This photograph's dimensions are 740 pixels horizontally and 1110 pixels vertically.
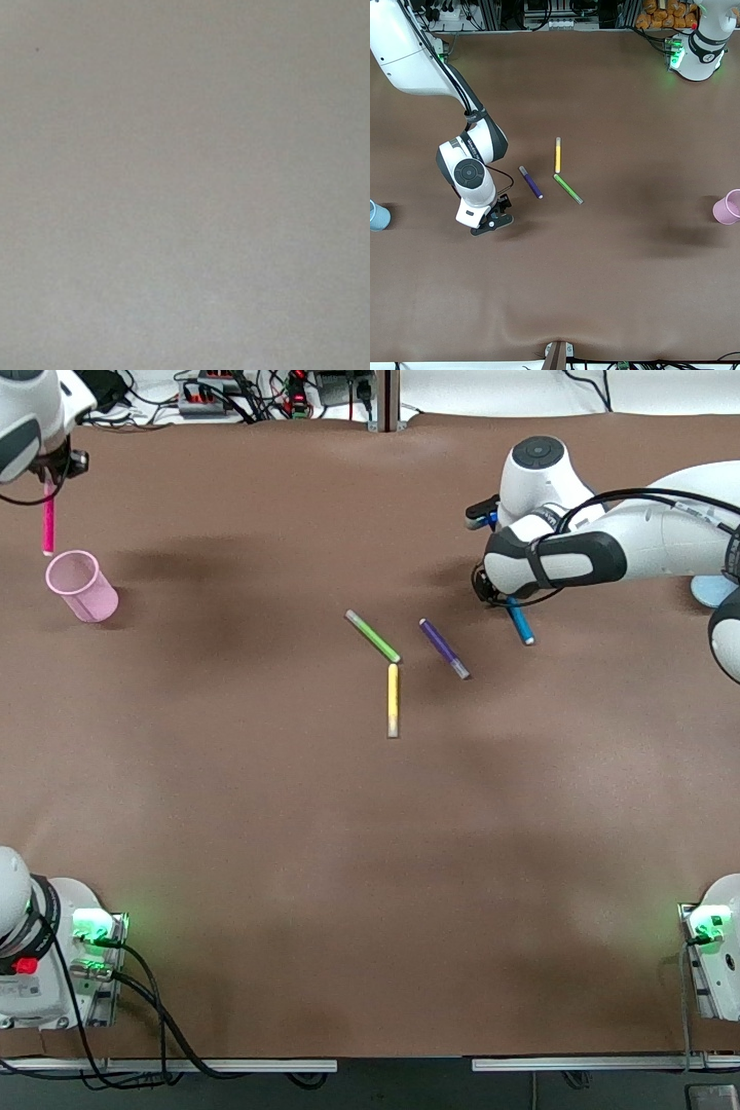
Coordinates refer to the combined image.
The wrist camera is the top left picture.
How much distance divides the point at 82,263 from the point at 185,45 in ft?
0.487

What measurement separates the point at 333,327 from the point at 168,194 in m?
0.120

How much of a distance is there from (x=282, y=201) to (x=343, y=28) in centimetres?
10.5

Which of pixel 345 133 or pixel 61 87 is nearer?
pixel 345 133

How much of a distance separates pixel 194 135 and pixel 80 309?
12.5 centimetres

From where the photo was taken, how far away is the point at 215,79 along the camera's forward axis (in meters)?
0.382

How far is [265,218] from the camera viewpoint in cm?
34.9

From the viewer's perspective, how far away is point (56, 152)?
1.315 feet

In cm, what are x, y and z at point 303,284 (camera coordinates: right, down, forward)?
(6.3, 5.3, 33.3)

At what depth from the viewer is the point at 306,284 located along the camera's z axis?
33.3 cm

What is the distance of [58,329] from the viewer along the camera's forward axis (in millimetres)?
367

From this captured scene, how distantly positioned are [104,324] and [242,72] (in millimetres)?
169

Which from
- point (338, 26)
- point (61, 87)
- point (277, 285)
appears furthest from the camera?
point (61, 87)

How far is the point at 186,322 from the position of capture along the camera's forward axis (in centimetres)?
34.5

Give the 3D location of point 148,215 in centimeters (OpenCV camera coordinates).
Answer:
(-2.2, 1.9, 37.0)

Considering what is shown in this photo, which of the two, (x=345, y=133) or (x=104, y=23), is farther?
(x=104, y=23)

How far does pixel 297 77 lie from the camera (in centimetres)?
36.7

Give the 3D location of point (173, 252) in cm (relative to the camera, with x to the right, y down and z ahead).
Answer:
(-0.7, 3.9, 35.9)

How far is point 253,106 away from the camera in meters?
0.369

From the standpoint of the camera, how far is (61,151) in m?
0.400

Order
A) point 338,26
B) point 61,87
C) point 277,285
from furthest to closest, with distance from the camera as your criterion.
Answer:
point 61,87, point 338,26, point 277,285

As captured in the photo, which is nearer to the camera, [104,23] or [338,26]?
[338,26]

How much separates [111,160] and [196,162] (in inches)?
2.17
